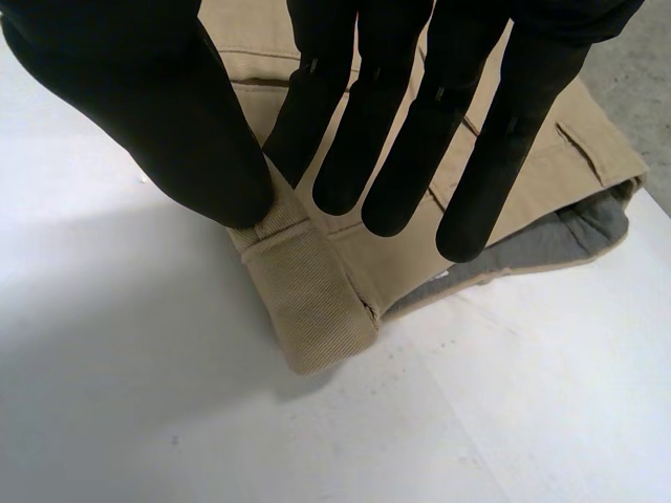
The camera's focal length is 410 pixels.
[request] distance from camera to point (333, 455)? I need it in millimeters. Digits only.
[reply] 136
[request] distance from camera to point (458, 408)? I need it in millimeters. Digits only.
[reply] 172
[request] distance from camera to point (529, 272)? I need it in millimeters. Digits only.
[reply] 256
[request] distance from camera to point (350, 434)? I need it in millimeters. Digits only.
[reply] 143
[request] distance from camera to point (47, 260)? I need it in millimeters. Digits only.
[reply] 126
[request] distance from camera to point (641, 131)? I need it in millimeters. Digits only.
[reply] 534
